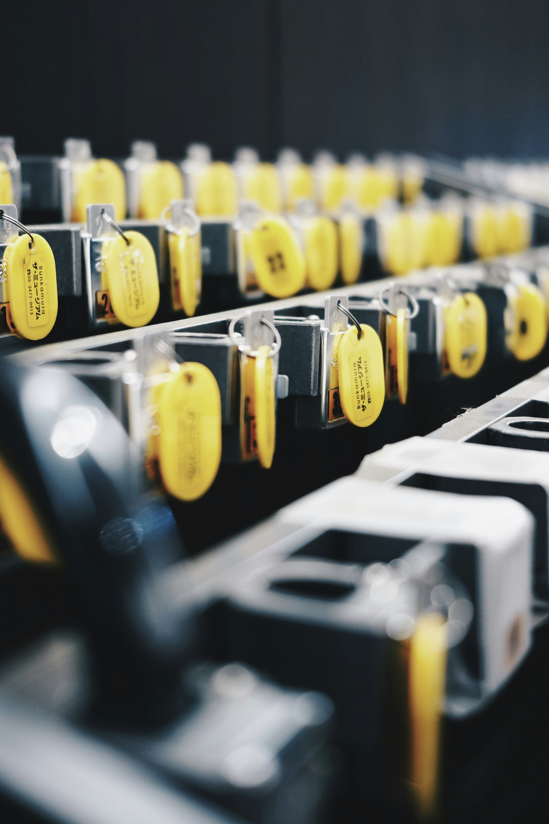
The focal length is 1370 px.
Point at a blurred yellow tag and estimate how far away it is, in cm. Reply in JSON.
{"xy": [426, 708], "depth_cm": 43.2}
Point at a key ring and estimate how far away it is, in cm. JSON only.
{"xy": [246, 346], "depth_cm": 65.5}
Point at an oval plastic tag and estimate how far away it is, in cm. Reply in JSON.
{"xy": [190, 431], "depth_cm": 57.6}
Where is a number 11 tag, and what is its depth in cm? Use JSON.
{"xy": [360, 376], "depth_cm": 70.2}
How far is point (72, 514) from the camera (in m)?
0.403
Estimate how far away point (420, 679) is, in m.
0.430
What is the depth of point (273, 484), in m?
0.826
